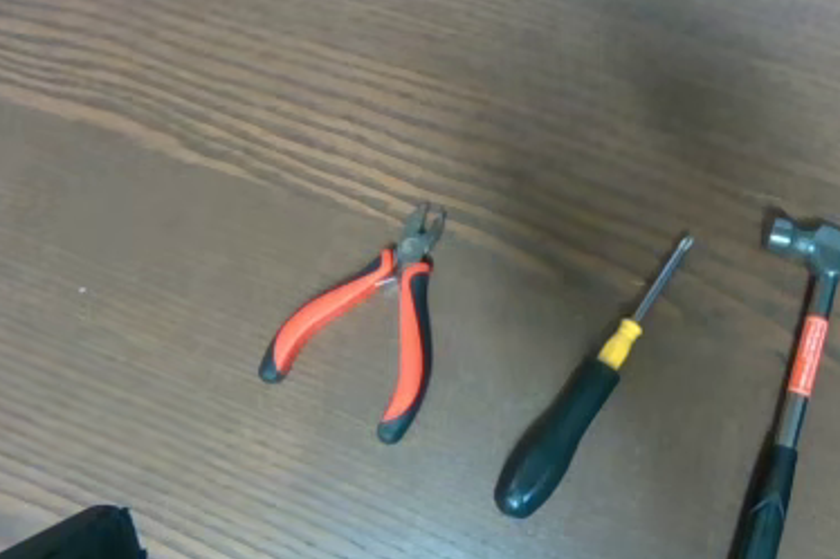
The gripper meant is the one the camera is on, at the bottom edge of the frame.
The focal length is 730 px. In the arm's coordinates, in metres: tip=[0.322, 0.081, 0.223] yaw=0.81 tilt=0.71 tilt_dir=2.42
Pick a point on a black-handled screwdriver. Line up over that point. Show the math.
Black-handled screwdriver: pixel (540, 461)
Where the gripper would land: (509, 507)
Error right in the picture ~ 0.012 m
Error up in the picture ~ 0.019 m
Picture right, in the arm's axes = (cos(yaw), sin(yaw)) = (cos(0.81), sin(0.81)) = (0.689, 0.724)
Picture up, in the arm's axes = (-sin(yaw), cos(yaw)) = (-0.724, 0.689)
Move = error right * picture right + error up * picture up = 0.012 * (0.689, 0.724) + 0.019 * (-0.724, 0.689) = (-0.005, 0.022) m
Goal = tip + move = (0.322, 0.081) + (-0.005, 0.022) = (0.317, 0.103) m
Length of the move = sqrt((-0.005)**2 + 0.022**2) = 0.023 m
Lined up already (within 0.02 m)? 0.023 >= 0.02, so no
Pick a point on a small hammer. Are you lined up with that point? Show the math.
Small hammer: pixel (829, 248)
Where the gripper would land: (509, 507)
Error right in the picture ~ 0.146 m
Error up in the picture ~ 0.115 m
Picture right, in the arm's axes = (cos(yaw), sin(yaw)) = (cos(0.81), sin(0.81)) = (0.689, 0.724)
Picture up, in the arm's axes = (-sin(yaw), cos(yaw)) = (-0.724, 0.689)
Move = error right * picture right + error up * picture up = 0.146 * (0.689, 0.724) + 0.115 * (-0.724, 0.689) = (0.017, 0.185) m
Goal = tip + move = (0.322, 0.081) + (0.017, 0.185) = (0.339, 0.266) m
Length of the move = sqrt(0.017**2 + 0.185**2) = 0.186 m
Lined up (within 0.02 m)? 0.186 >= 0.02, so no
